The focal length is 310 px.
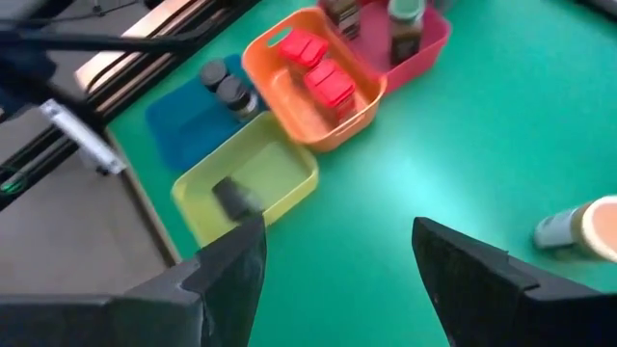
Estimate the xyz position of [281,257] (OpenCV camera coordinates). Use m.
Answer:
(-0.043, 0.119, 0.455)

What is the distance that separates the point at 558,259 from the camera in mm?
368

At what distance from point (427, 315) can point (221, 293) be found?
0.395m

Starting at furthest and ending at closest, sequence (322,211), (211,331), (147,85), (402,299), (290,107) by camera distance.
(147,85), (290,107), (322,211), (402,299), (211,331)

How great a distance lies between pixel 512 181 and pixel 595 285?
14.6 cm

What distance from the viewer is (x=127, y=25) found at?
2.265ft

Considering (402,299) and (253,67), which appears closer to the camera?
(402,299)

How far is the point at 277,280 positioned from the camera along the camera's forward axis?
446 millimetres

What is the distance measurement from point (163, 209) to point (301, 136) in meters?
0.261

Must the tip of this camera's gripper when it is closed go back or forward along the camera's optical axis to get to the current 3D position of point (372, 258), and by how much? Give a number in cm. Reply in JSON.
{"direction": "forward", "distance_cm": 31.7}

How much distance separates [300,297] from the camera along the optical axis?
17.01 inches

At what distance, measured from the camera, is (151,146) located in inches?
22.35

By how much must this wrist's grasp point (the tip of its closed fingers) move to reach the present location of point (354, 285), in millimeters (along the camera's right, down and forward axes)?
(48, 129, 312)

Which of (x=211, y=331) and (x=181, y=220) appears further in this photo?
(x=181, y=220)

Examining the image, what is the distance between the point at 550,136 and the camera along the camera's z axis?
16.69 inches

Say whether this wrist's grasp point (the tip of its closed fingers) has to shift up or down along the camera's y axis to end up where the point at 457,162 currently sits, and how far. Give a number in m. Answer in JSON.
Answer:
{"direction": "up", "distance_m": 0.038}

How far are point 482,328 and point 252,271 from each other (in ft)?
0.191

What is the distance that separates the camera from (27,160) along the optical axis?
61.0 centimetres

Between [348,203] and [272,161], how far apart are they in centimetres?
14.0

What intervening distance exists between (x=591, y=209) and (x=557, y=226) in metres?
0.046

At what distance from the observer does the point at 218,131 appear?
0.545m

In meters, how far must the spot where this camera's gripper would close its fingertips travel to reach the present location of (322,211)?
0.355

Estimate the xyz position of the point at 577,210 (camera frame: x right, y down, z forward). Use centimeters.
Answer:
(26.8, 3.5, 31.1)

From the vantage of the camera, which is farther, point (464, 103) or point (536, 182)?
point (464, 103)

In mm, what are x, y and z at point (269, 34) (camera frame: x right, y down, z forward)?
(-64, -220, 485)

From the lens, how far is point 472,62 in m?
0.481

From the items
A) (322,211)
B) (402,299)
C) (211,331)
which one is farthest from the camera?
(322,211)
